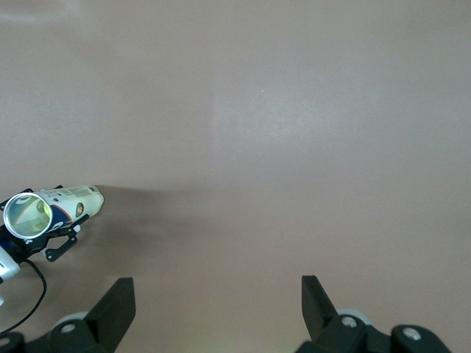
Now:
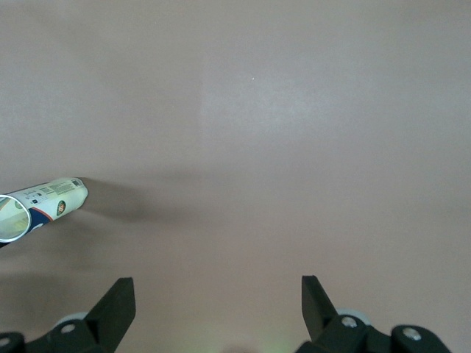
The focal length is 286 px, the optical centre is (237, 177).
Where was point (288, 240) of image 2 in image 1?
[295, 248]
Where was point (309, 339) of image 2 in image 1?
on the gripper
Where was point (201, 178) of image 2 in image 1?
[211, 185]
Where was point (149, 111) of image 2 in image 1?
[164, 121]
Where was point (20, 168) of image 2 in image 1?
[43, 174]
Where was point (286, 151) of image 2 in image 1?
[294, 160]
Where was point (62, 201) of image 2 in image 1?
[81, 204]
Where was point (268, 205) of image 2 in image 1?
[276, 213]
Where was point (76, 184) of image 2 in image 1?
[92, 190]
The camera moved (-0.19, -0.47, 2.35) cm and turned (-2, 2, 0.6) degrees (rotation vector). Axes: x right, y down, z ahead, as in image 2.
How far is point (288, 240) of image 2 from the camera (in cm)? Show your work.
Match in image 1: (295, 248)
Lens distortion: small
Corrected for the turn = (295, 248) rotated by (2, -2, -0.6) degrees = (285, 237)
Shift in x = 285 - 288 = -3 px, too small to triangulate
Estimated depth ≈ 67.4 cm
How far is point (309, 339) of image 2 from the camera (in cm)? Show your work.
Match in image 1: it moves with the camera, so can't triangulate
Estimated depth ≈ 71.0 cm
